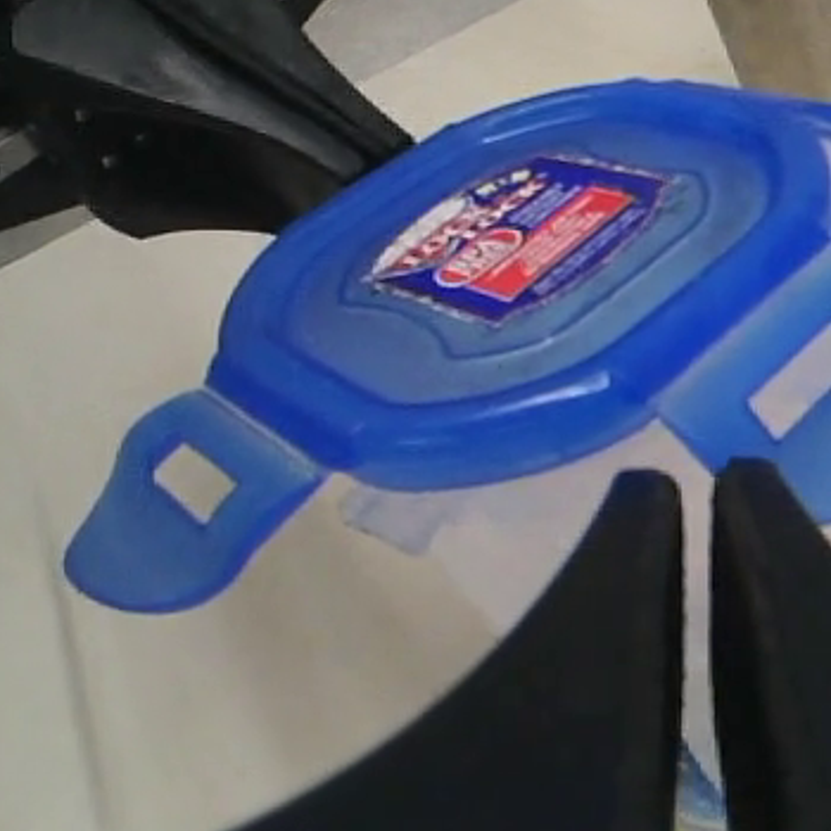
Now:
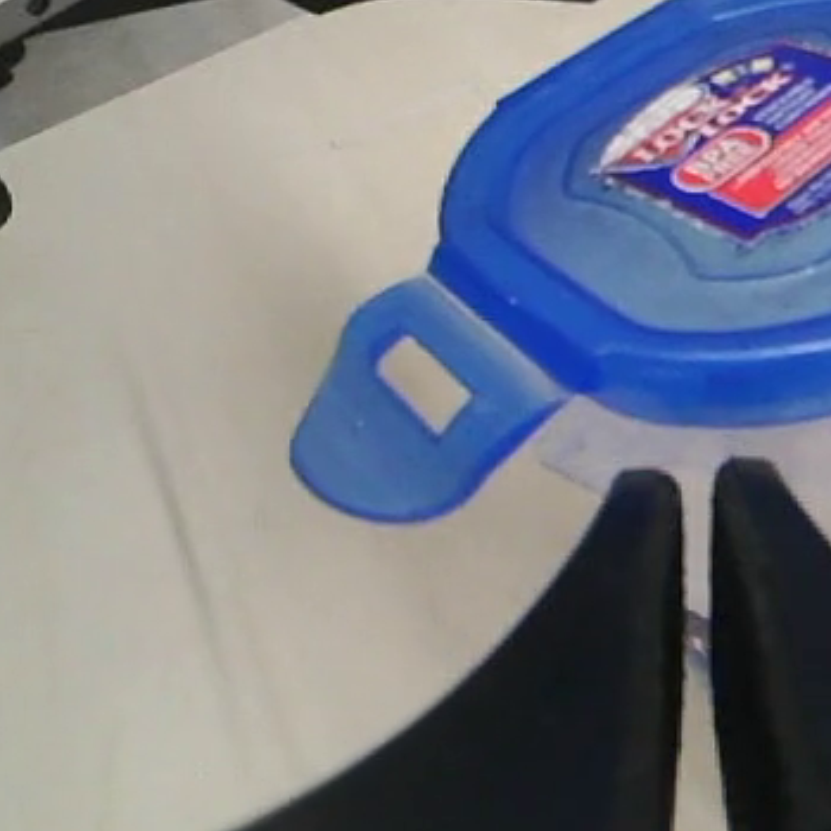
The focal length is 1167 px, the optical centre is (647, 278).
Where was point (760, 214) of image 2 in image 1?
[509, 299]
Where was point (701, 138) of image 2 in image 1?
[462, 241]
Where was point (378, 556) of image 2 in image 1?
[305, 672]
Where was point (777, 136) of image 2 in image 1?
[528, 233]
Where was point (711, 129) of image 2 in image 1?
[471, 233]
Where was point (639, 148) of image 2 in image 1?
[408, 255]
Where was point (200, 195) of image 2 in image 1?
[139, 331]
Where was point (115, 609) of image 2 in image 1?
[48, 748]
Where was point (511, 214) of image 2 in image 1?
[293, 319]
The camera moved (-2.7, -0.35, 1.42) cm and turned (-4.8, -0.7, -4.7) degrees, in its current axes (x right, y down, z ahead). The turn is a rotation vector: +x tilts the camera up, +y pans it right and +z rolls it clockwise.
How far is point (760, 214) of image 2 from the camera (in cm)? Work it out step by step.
Match in image 1: (509, 299)
Lens distortion: small
With the camera's turn undone = (509, 299) rotated by (4.8, 0.7, 4.7) degrees = (526, 190)
Parallax in x = 526 - 760 = -234 px
Pixels from centre = 526 - 647 = -121 px
Depth = (focal length * move right - pixels from centre * move ahead) / parallax = (1167 * (-2.7) - (-121) * 1.42) / (-234) = (-3150.9 - (-171.82)) / (-234) = -2979.08 / (-234) = 12.7 cm
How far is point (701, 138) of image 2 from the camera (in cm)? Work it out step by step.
Match in image 1: (462, 241)
Lens distortion: small
With the camera's turn undone = (462, 241) rotated by (4.8, 0.7, 4.7) degrees = (483, 128)
Parallax in x = 483 - 701 = -218 px
Pixels from centre = 483 - 647 = -164 px
Depth = (focal length * move right - pixels from centre * move ahead) / parallax = (1167 * (-2.7) - (-164) * 1.42) / (-218) = (-3150.9 - (-232.88)) / (-218) = -2918.02 / (-218) = 13.4 cm
